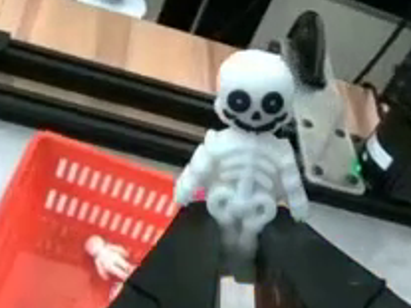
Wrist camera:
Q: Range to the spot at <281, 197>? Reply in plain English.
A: That's 4.0 inches.
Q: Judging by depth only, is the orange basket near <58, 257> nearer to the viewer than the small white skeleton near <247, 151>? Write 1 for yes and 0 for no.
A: 0
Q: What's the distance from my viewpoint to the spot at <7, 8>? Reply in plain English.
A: Roughly 20.9 inches from the viewpoint.
